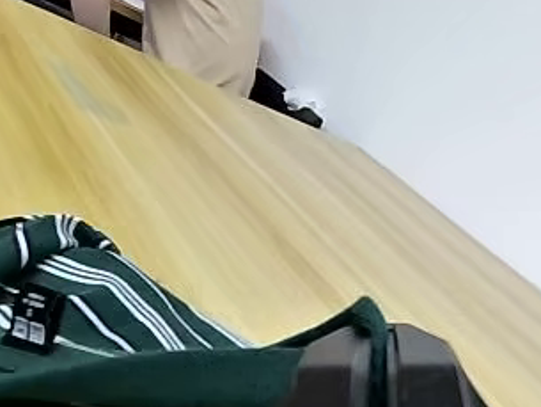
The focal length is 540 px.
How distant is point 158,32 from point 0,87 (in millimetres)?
651

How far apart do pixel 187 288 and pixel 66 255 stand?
0.112 m

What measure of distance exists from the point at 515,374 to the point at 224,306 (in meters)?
0.276

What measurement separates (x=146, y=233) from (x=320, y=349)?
35.2 cm

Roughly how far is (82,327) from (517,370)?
0.389m

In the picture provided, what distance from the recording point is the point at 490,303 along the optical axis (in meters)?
0.585

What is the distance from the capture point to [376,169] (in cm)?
95.8

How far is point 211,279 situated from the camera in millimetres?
398

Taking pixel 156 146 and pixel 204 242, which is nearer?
pixel 204 242

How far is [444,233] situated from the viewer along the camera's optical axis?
2.546 ft

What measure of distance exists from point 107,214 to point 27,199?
0.049 meters

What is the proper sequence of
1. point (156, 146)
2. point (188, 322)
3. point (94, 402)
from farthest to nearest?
point (156, 146)
point (188, 322)
point (94, 402)

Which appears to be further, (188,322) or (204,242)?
(204,242)

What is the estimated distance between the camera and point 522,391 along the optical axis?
41.9 centimetres

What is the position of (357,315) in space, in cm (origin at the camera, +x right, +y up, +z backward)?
(1.7, -2.2, -10.4)

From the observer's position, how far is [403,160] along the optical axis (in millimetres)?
1022

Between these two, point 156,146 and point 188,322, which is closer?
point 188,322

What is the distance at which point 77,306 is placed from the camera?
0.238 meters

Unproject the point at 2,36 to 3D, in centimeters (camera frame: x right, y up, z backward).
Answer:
(-27.9, 17.3, -68.9)

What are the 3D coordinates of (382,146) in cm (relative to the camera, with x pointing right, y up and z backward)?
(21.9, 11.3, -106.8)

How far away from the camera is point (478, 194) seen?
880 millimetres

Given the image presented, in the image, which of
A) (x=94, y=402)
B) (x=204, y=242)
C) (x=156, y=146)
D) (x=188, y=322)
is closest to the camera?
(x=94, y=402)

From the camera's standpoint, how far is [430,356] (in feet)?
0.249
